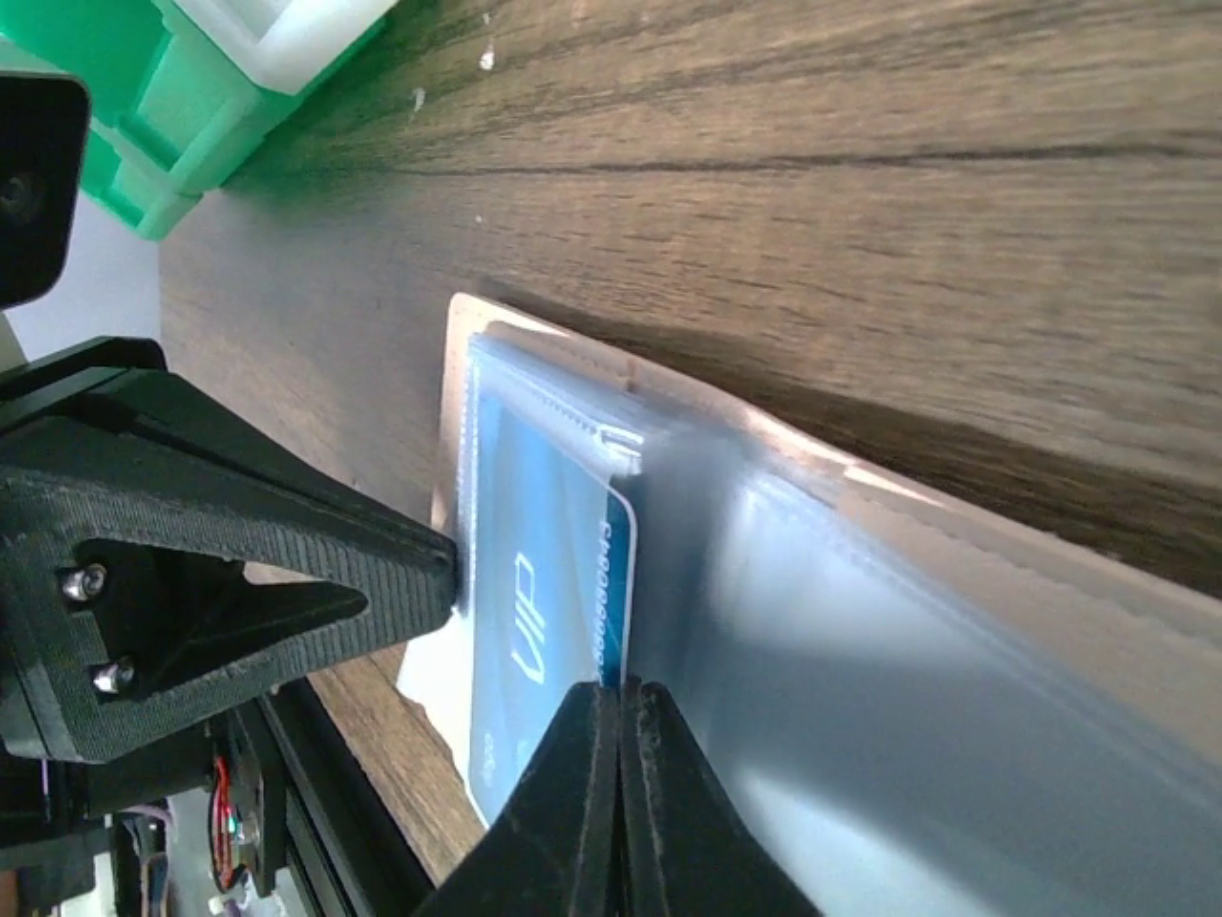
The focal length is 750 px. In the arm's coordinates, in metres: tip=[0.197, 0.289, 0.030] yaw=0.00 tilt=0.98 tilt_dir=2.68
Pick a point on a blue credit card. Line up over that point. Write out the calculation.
Blue credit card: at (554, 539)
Going straight down, the gripper lands at: (695, 704)
Gap right in the image ~ -0.019 m
Gap up in the image ~ 0.021 m
Image right, in the arm's axes = (cos(yaw), sin(yaw)) = (cos(0.00), sin(0.00)) = (1.000, 0.000)
Image up, in the arm's axes = (-sin(yaw), cos(yaw)) = (0.000, 1.000)
Move = gap right * image right + gap up * image up = -0.019 * (1.000, 0.000) + 0.021 * (0.000, 1.000) = (-0.019, 0.021) m
Target = tip + move = (0.197, 0.289) + (-0.019, 0.021) = (0.178, 0.310) m
Length of the move = sqrt((-0.019)**2 + 0.021**2) = 0.028 m
Lined up to begin with (within 0.02 m)? 0.028 >= 0.02, so no
